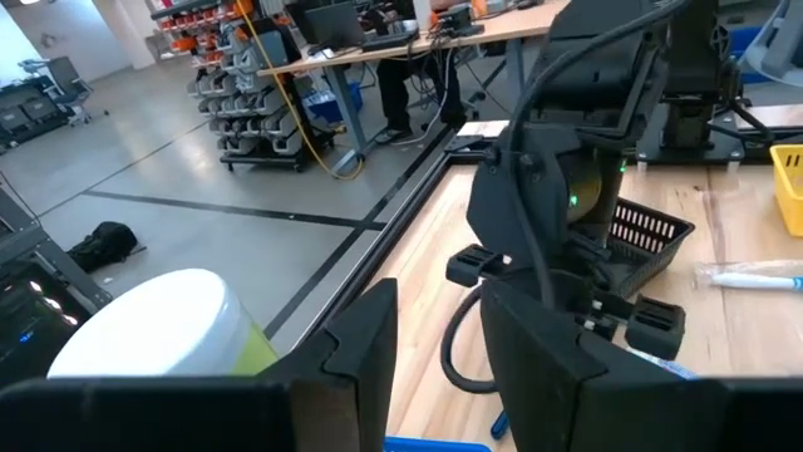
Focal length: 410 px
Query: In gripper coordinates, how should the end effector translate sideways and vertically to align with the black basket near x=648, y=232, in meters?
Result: To line the gripper up with the black basket near x=648, y=232 in its own frame, it should move 0.261 m to the right and 0.101 m down.
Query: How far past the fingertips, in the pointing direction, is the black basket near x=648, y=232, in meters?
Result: Projected onto the approach axis, the distance from the fingertips to the black basket near x=648, y=232 comes to 0.328 m.
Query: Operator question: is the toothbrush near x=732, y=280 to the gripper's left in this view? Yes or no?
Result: no
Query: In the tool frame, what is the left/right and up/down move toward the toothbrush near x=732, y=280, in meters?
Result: To center the toothbrush near x=732, y=280 on the tool axis, the gripper moves 0.316 m to the right and 0.129 m down.
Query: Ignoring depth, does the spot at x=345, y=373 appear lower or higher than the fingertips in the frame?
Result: The spot at x=345, y=373 is lower in the frame.
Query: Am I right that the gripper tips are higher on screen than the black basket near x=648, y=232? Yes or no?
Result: No.
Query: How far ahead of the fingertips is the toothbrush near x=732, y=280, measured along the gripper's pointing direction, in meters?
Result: The remaining forward travel before the fingers are even with the toothbrush near x=732, y=280 is 0.266 m.
